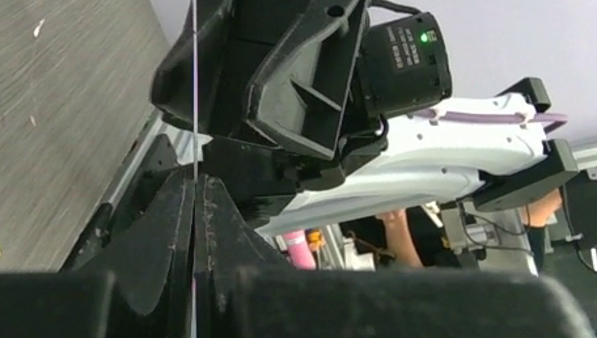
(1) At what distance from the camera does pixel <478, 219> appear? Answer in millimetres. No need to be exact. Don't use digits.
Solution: one thousand one hundred seven millimetres
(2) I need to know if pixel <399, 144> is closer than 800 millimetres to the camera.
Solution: yes
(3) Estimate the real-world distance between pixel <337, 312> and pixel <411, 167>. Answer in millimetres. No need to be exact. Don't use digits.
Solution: four hundred ninety-seven millimetres
